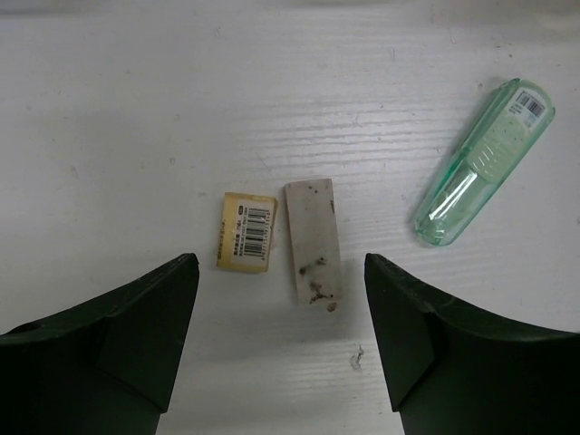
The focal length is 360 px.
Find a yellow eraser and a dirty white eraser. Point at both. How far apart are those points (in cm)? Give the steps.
Yellow eraser: at (248, 217), depth: about 14.9 cm
Dirty white eraser: at (309, 198), depth: about 15.2 cm
Gap across the image: about 2.7 cm
Depth gap = 15.2 - 14.9 = 0.3 cm
Straight-line distance = sqrt(gap across the image^2 + depth gap^2) = sqrt(2.7^2 + 0.3^2) = 2.7 cm
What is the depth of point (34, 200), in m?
0.156
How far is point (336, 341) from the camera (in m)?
0.165
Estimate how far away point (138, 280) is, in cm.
11.0
